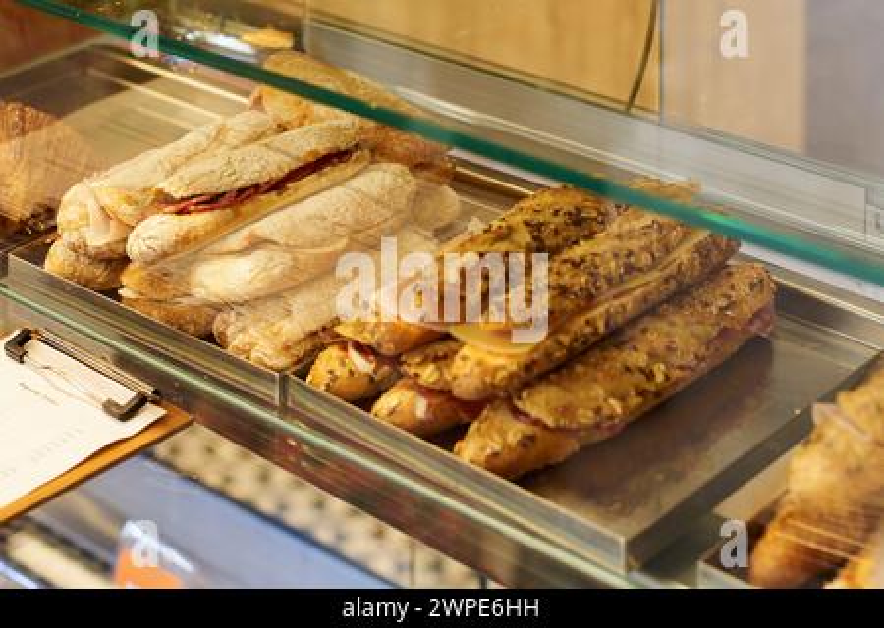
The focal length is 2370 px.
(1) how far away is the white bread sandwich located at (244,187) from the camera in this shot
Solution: 169cm
